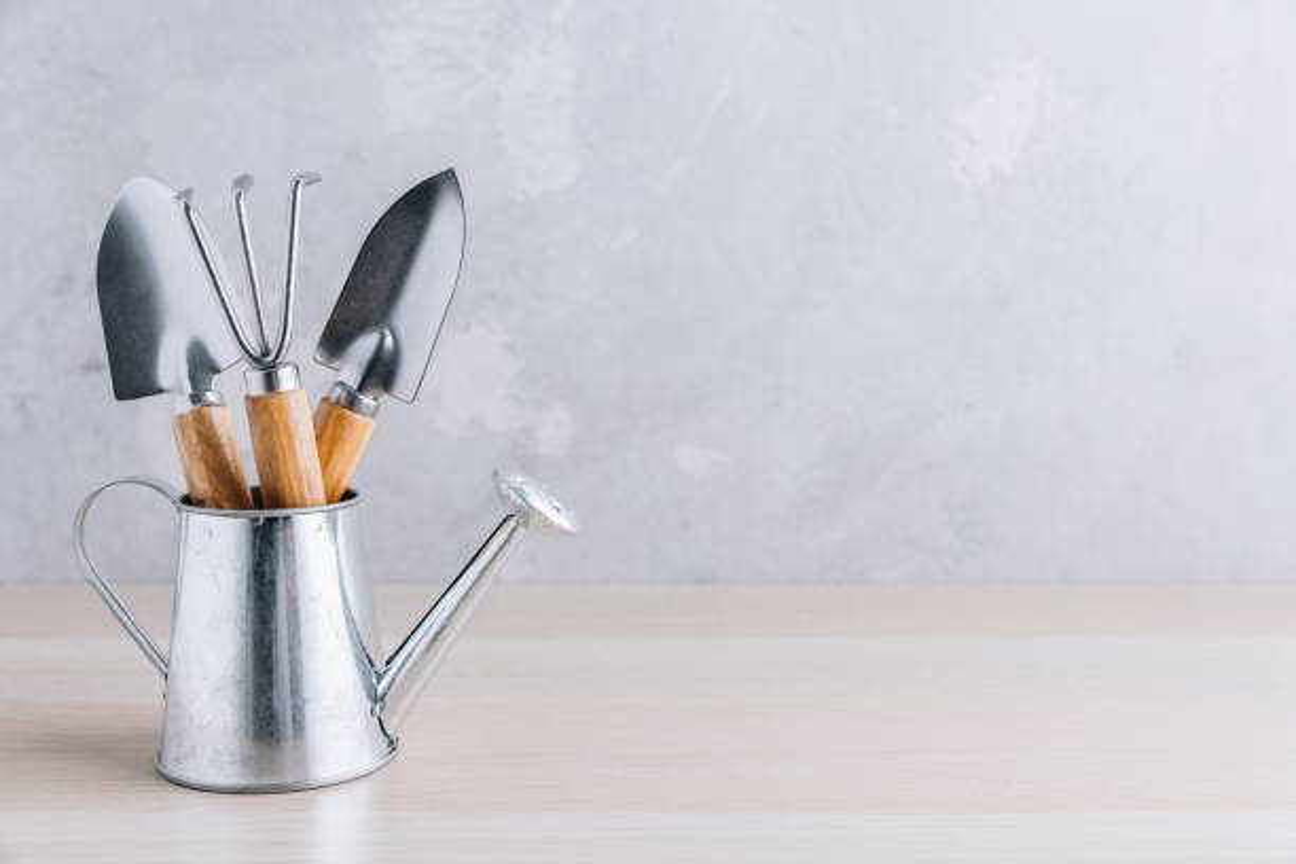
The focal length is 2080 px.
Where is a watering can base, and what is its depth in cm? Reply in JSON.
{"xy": [280, 784], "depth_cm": 81.0}
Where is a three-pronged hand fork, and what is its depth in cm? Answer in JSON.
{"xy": [270, 365], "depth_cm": 80.9}
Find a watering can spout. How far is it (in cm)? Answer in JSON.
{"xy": [464, 594], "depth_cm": 85.1}
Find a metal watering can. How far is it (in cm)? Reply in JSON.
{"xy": [293, 638], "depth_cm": 81.0}
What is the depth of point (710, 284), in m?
1.126
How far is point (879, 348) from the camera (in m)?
1.137
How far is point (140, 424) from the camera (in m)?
1.129
